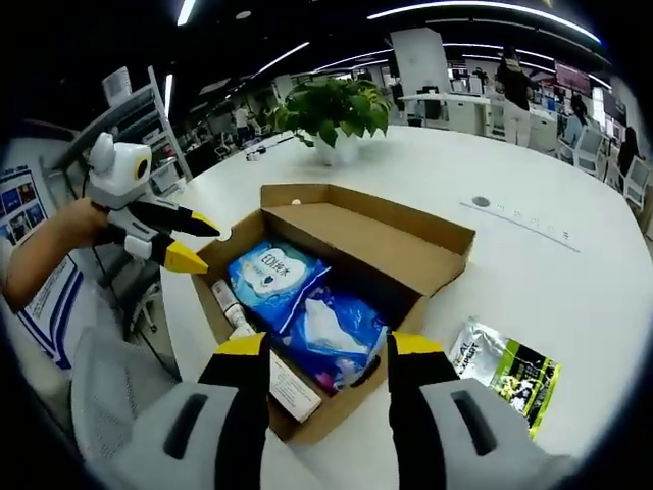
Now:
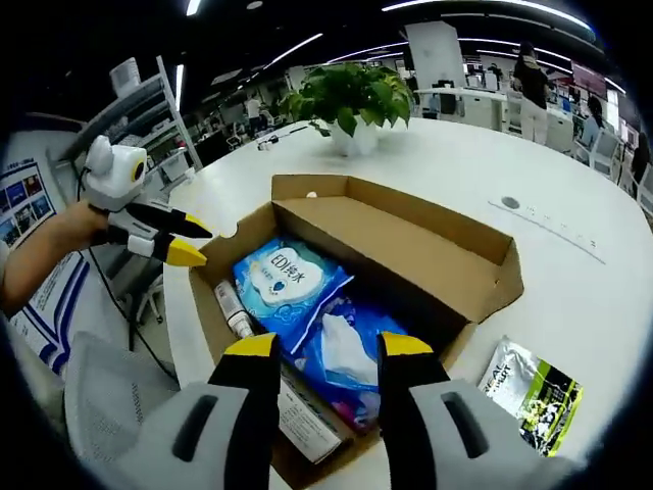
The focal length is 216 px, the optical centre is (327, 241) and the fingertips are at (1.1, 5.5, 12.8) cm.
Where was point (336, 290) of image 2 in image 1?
[315, 278]
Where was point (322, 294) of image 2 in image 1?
[305, 283]
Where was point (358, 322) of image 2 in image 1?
[335, 305]
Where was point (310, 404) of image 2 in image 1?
[295, 371]
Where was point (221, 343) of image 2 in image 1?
[219, 330]
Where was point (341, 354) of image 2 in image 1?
[320, 329]
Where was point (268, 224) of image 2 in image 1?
[258, 228]
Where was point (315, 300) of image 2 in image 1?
[299, 289]
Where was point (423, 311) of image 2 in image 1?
[387, 292]
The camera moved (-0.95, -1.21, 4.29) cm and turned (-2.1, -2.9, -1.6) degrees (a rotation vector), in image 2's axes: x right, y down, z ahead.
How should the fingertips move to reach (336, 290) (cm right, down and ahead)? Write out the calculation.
Match in image 1: (315, 278)
Lens distortion: small
Corrected for the turn = (315, 278) rotated by (2.1, 2.9, 1.6) degrees = (325, 270)
Shift in y = 270 - 290 = -20 px
Pixels from centre = 270 - 241 = 29 px
Depth = (focal length * move down - pixels from centre * move ahead) / shift = (216 * (-1.21) - 29 * 4.29) / (-20) = (-261.36 - 124.41) / (-20) = -385.77 / (-20) = 19.3 cm
Right of the camera = (x - centre x) * depth / focal length = (336 - 327) * 19.3 / 216 = 0.8 cm
Down from the camera = (y - centre y) * depth / focal length = (290 - 241) * 19.3 / 216 = 4.4 cm
Offset = (right, down, depth) - fingertips = (0.8, 4.4, 19.3) - (1.1, 5.5, 12.8) = (-0.3, -1.1, 6.5) cm
If I closed now, would that point be between the fingertips? no
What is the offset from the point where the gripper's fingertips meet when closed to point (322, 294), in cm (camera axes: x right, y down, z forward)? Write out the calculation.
Match in image 1: (305, 283)
Lens distortion: small
Corrected for the turn = (305, 283) rotated by (2.1, 2.9, 1.6) degrees = (315, 274)
Shift in y = 274 - 294 = -20 px
Pixels from centre = 274 - 241 = 33 px
Depth = (focal length * move down - pixels from centre * move ahead) / shift = (216 * (-1.21) - 33 * 4.29) / (-20) = (-261.36 - 141.57) / (-20) = -402.93 / (-20) = 20.1 cm
Right of the camera ~ -0.4 cm
Down from the camera ~ 5.1 cm
Offset = (right, down, depth) - fingertips = (-0.4, 5.1, 20.1) - (1.1, 5.5, 12.8) = (-1.5, -0.4, 7.3) cm
If I closed now, would that point be between the fingertips? no
